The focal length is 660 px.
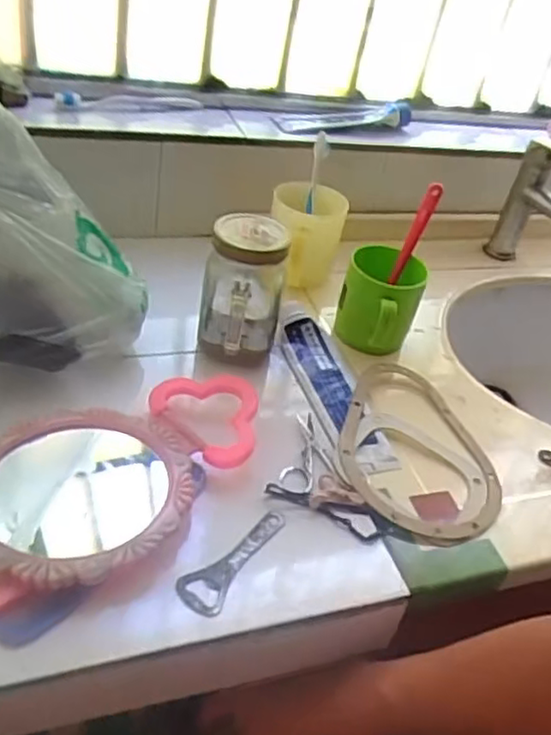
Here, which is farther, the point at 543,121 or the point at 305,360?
the point at 543,121

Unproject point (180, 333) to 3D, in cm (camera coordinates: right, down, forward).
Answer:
(-14.2, -5.1, 98.1)

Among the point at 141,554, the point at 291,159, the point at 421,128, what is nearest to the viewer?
the point at 141,554

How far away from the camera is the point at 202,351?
2.165ft

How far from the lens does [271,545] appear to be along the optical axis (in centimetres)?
50.1

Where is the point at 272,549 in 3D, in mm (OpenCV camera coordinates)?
(-3, 137, 499)

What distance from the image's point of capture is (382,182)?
91.7 cm

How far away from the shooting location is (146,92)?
815 mm

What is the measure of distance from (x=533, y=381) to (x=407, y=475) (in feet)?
1.527

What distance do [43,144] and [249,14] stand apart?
61.3 cm

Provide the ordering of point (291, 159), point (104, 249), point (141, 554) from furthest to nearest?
point (291, 159) → point (104, 249) → point (141, 554)

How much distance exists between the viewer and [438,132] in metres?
0.978

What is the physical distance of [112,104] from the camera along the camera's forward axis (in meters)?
0.791

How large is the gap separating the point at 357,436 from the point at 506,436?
0.163m

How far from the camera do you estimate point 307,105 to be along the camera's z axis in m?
0.891

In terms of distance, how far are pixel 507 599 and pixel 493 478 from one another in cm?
10.9

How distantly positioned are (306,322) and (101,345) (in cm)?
21.5

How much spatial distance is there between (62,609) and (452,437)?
38.5 centimetres

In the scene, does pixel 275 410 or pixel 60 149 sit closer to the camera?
pixel 60 149

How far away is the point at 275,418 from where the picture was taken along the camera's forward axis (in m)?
1.260

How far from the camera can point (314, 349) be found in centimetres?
67.9

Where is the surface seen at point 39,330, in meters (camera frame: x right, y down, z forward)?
(-0.198, -0.031, 0.553)

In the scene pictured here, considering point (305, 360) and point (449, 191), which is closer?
point (305, 360)
